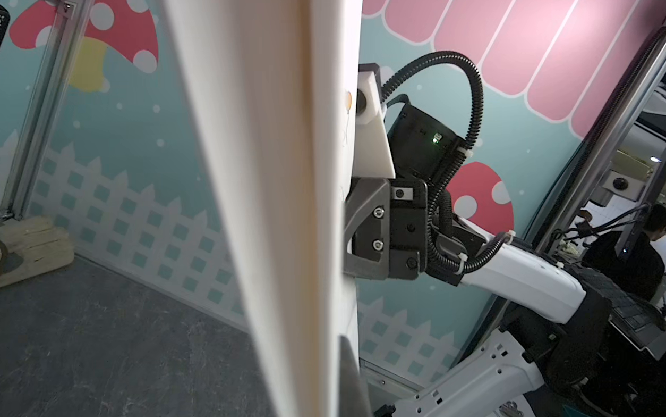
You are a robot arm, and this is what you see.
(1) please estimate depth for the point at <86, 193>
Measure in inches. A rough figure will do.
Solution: 29 inches
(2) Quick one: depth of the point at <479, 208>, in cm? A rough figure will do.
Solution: 73 centimeters
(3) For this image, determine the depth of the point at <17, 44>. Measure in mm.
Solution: 551 millimeters
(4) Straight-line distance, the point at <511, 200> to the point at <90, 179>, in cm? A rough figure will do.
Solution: 86 centimeters
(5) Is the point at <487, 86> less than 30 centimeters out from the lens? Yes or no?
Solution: no
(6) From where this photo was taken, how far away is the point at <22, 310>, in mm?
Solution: 546 millimeters
